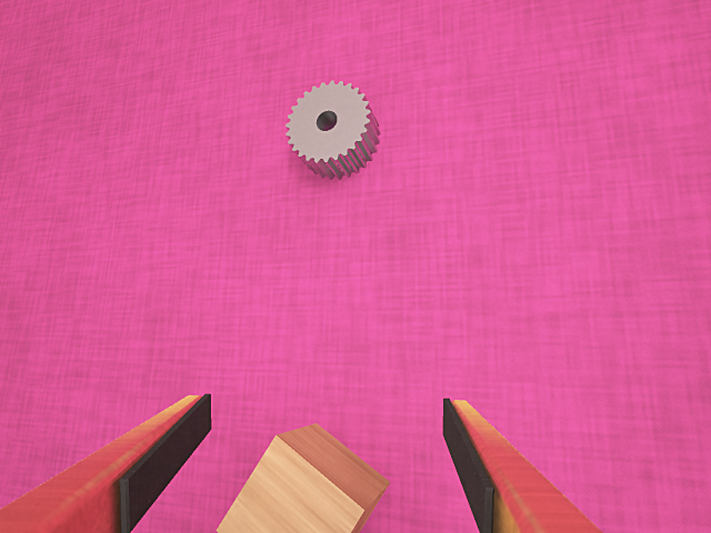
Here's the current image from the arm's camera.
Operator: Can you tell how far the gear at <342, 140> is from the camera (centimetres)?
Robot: about 23.5 centimetres
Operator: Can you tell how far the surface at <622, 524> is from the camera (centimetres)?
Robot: about 18.4 centimetres
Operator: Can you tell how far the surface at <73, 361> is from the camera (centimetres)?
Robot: about 28.3 centimetres
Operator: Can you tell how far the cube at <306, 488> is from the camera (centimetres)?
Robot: about 17.8 centimetres
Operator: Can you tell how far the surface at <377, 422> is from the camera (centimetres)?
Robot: about 22.1 centimetres
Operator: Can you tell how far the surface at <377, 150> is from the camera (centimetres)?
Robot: about 25.3 centimetres
